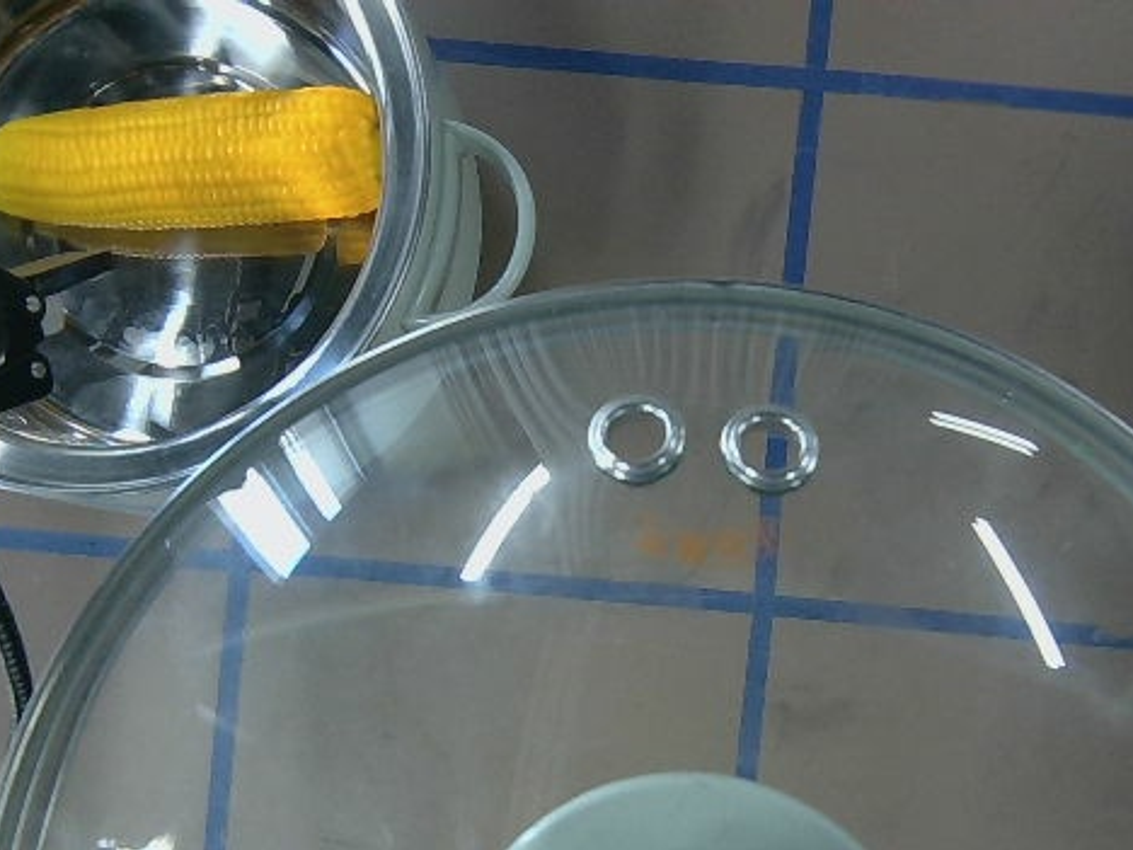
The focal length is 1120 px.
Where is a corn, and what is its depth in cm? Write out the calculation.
Location: (286, 156)
Opposite edges: (165, 99), (173, 227)
Apparent size = √((173 − 165)² + (227 − 99)²) = 128 px
Physical size ≈ 4.7 cm
Distance from the camera = focal length × physical size ÷ apparent size = 1120 × 4.7 ÷ 128 = 41.1 cm
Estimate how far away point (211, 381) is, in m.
0.458
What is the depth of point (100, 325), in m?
0.459
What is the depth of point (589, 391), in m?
0.217
